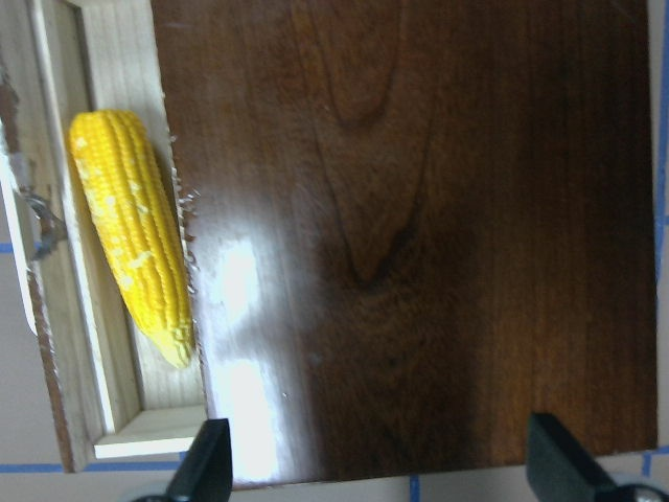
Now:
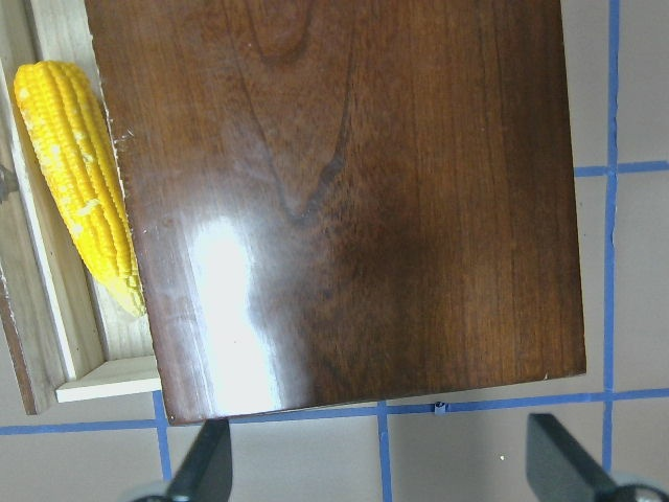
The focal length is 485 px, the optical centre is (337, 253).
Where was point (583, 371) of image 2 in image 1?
[654, 449]
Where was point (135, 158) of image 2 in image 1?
[200, 218]
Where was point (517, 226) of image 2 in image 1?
[593, 299]
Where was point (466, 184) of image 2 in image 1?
[542, 255]
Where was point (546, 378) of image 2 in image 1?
[615, 453]
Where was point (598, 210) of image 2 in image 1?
hidden
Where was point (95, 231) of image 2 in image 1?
[146, 284]
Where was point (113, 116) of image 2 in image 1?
[181, 175]
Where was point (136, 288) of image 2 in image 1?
[182, 341]
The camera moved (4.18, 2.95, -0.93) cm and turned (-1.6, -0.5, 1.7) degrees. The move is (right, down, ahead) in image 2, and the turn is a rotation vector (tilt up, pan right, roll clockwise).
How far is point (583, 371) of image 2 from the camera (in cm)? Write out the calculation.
In image 1: (654, 449)
Lens distortion: small
Without the rotation = (654, 449) rotated by (1.6, 0.5, -1.7) degrees = (662, 425)
Disparity in x = 662 - 583 = 79 px
Pixels from centre = 662 - 337 = 325 px
Depth = (focal length * move right - pixels from centre * move ahead) / disparity = (485 * 4.18 - 325 * (-0.93)) / 79 = (2027.3 - (-302.25)) / 79 = 2329.55 / 79 = 29.5 cm
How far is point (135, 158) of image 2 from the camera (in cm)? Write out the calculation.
In image 1: (200, 218)
Lens distortion: small
Without the rotation = (200, 218) rotated by (1.6, 0.5, -1.7) degrees = (203, 208)
Disparity in x = 203 - 135 = 68 px
Pixels from centre = 203 - 337 = -134 px
Depth = (focal length * move right - pixels from centre * move ahead) / disparity = (485 * 4.18 - (-134) * (-0.93)) / 68 = (2027.3 - 124.62) / 68 = 1902.68 / 68 = 28.0 cm
